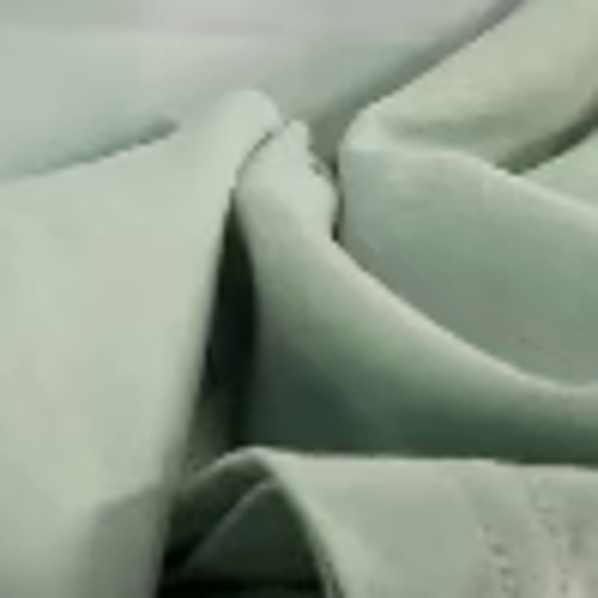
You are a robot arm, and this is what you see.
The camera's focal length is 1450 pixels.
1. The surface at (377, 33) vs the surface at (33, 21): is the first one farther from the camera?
yes
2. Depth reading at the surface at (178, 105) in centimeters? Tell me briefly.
23.2 centimetres or so.
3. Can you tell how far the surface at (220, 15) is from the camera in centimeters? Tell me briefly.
23.3 centimetres.
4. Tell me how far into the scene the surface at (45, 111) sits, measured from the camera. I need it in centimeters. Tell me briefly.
The surface at (45, 111) sits about 21.2 centimetres away.
